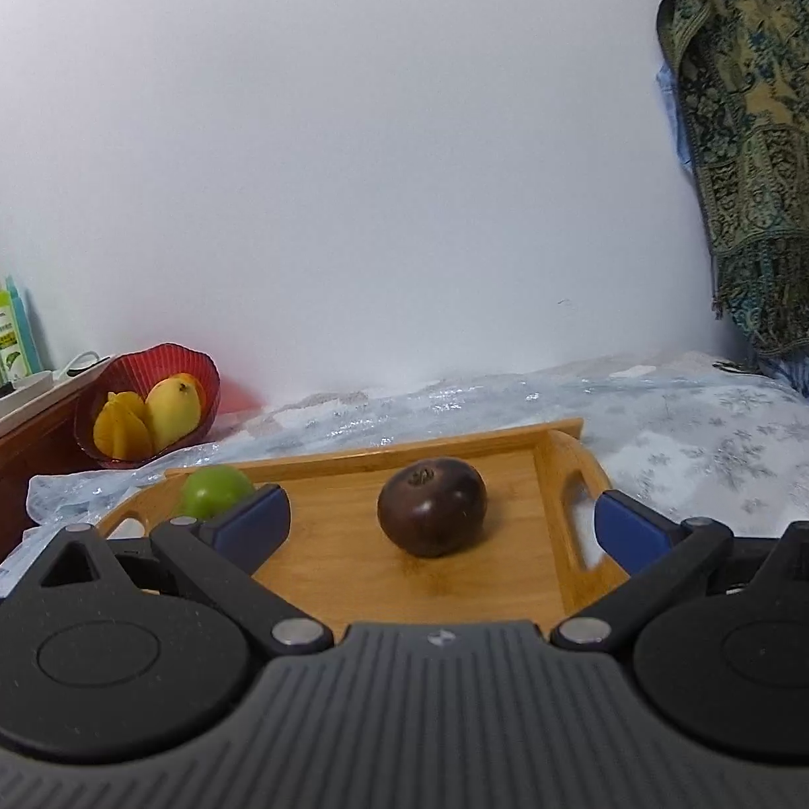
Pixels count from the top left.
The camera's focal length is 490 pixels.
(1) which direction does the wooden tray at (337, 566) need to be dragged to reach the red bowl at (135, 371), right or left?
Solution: left
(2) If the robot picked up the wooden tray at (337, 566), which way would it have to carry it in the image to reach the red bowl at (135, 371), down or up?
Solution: up
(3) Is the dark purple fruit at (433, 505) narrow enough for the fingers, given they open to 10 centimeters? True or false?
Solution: True.
